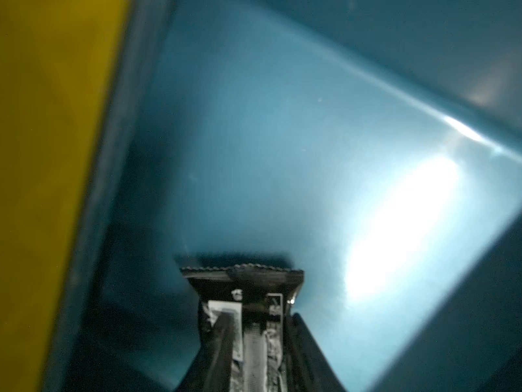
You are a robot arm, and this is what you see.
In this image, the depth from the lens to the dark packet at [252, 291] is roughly 93mm.
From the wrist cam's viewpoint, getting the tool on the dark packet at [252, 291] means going up.
